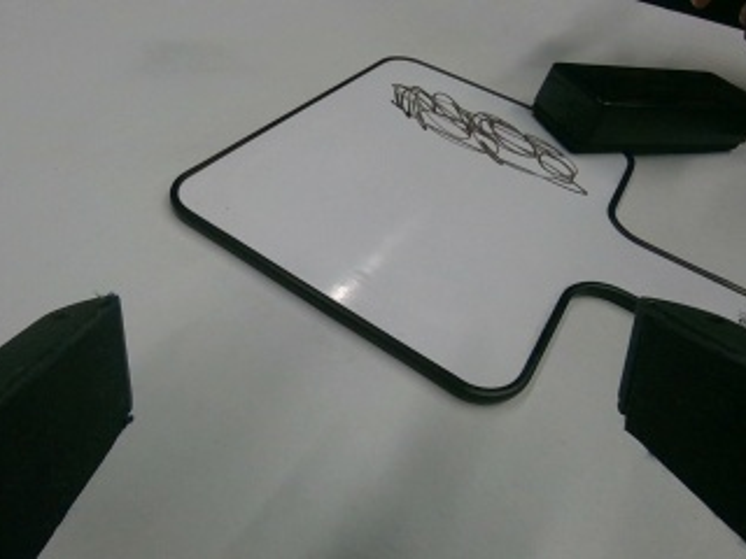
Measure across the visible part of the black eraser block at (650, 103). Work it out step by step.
Actual size ~ 4.9 cm
Edges: (649, 153), (652, 69)
Size in the image = sqrt((652 - 649)**2 + (153 - 69)**2) = 84 px
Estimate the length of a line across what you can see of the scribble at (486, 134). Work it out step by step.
Actual size ~ 11.0 cm
Edges: (394, 91), (573, 175)
Size in the image = sqrt((573 - 394)**2 + (175 - 91)**2) = 198 px
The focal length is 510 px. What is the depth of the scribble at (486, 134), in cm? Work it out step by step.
Distance = focal length * actual size / size in the image = 510 * 11.0 / 198 = 28.3 cm
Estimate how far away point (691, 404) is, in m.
0.074
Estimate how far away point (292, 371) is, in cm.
17.0
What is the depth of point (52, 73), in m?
0.279
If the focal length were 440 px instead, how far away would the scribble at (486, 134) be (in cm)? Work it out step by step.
Distance = focal length * actual size / size in the image = 440 * 11.0 / 198 = 24.4 cm
